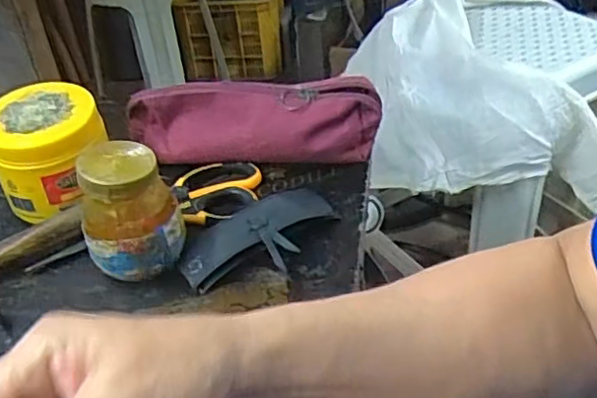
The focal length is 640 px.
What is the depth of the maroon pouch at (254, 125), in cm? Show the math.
Endpoints: (126, 117), (382, 116)
Physical size ~ 23.1 cm
Apparent size = sqrt((382 - 126)**2 + (117 - 116)**2) = 256 px
Depth = focal length * physical size / apparent size = 640 * 23.1 / 256 = 57.8 cm
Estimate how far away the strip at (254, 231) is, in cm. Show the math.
Endpoints: (187, 280), (331, 205)
Physical size ~ 12.5 cm
Apparent size = sqrt((331 - 187)**2 + (280 - 205)**2) = 162 px
Depth = focal length * physical size / apparent size = 640 * 12.5 / 162 = 49.4 cm
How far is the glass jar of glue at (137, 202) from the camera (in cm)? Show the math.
Endpoints: (128, 140), (128, 281)
Physical size ~ 10.3 cm
Apparent size = 281 - 140 = 141 px
Depth = focal length * physical size / apparent size = 640 * 10.3 / 141 = 46.8 cm
